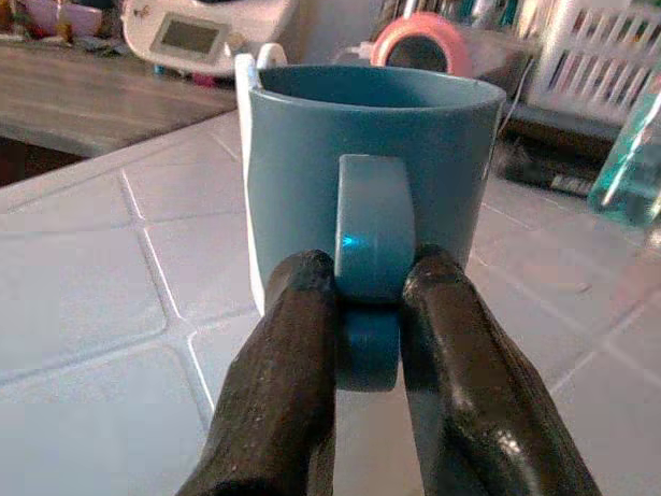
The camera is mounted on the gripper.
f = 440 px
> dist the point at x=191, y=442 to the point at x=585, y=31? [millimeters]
~607 mm
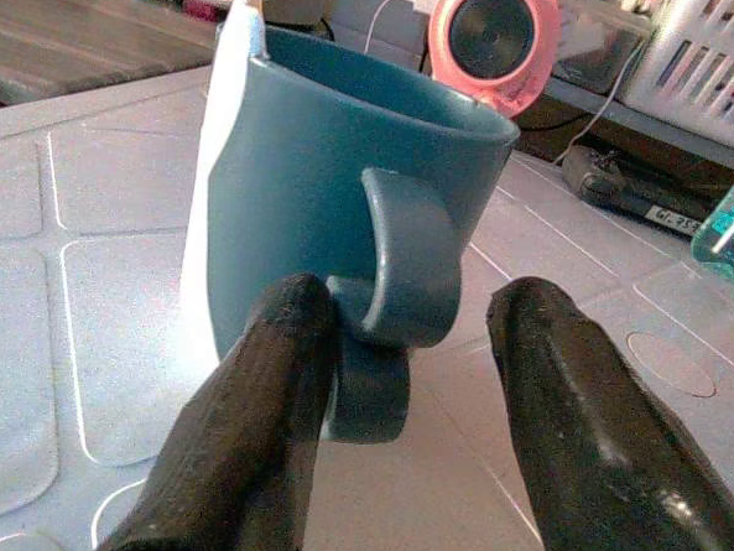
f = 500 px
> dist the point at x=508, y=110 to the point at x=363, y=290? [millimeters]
~458 mm
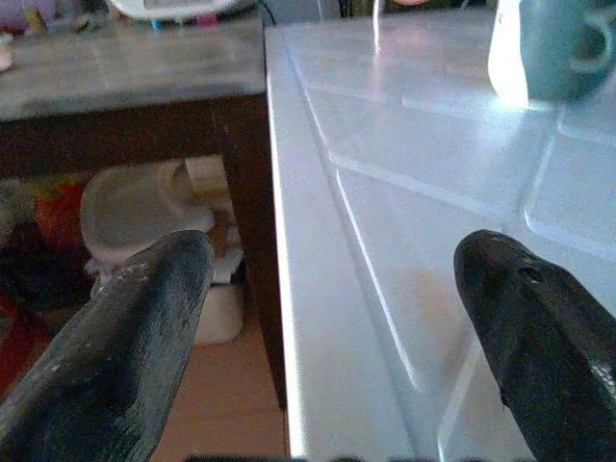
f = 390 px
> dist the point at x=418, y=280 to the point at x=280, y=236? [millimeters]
~63 mm
